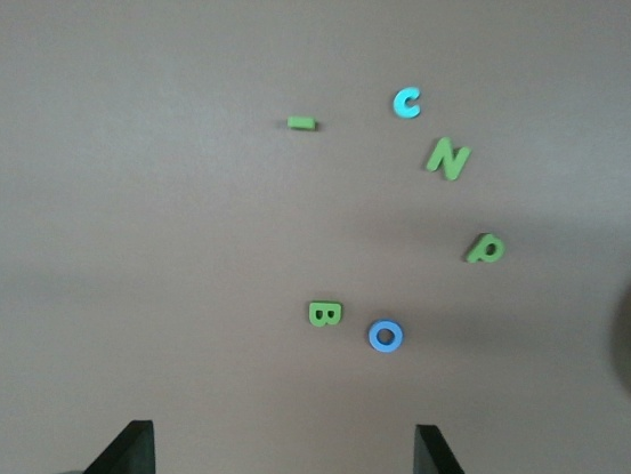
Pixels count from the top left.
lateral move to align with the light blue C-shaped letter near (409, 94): Right: 9.6 centimeters
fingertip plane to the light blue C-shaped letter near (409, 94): 24.8 centimeters
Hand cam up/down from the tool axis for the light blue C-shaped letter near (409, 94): Up
